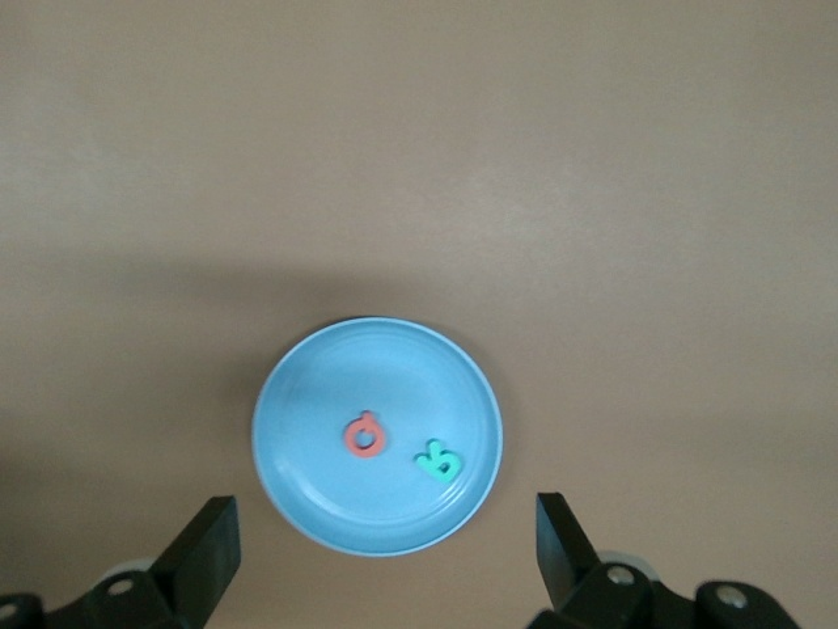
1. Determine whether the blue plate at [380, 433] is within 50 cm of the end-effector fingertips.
yes
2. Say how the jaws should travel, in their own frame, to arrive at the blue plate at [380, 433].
left 2.1 cm, down 6.4 cm and forward 24.5 cm
